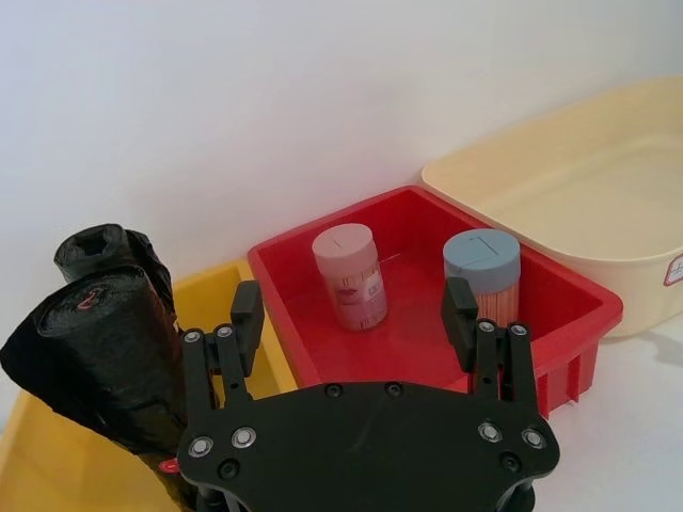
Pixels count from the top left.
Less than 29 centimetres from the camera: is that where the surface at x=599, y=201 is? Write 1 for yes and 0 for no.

0

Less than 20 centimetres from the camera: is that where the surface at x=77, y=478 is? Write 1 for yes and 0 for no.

0

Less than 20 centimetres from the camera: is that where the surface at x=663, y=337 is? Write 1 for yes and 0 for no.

0

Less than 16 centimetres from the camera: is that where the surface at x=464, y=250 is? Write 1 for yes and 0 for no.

0

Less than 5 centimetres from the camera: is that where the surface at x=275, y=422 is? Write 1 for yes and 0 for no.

0

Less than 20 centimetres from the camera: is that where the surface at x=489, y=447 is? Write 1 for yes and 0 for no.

1

